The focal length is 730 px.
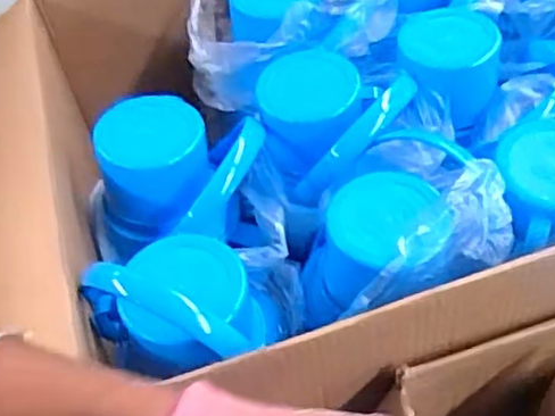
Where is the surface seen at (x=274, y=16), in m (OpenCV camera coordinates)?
(-0.003, -0.206, 0.783)

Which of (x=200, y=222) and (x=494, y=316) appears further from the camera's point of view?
(x=200, y=222)

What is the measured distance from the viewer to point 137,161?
2.158 feet

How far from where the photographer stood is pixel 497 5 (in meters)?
0.783

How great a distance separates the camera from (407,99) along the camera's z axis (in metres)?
0.690

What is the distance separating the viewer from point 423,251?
1.823ft

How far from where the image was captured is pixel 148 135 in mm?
674

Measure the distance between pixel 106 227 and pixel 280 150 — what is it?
0.203m

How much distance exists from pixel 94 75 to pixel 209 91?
16.7cm

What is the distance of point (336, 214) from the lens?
60.7cm

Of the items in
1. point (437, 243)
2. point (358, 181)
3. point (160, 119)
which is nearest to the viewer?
point (437, 243)

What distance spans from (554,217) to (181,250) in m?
0.304

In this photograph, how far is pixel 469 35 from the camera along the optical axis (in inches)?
29.33

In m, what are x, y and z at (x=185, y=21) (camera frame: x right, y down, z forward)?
(-0.106, -0.217, 0.849)

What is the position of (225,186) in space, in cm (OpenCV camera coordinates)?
(-4.7, -1.9, 66.4)

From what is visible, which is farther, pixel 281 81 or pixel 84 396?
pixel 281 81

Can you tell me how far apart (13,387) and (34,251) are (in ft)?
1.275

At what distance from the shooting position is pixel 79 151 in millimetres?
972

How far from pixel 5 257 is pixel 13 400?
1.301 ft

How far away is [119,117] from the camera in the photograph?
693 mm

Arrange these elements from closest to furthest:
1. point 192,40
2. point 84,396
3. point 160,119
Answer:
point 84,396 → point 160,119 → point 192,40

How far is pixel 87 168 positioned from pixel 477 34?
538mm

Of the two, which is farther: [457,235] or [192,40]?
[192,40]
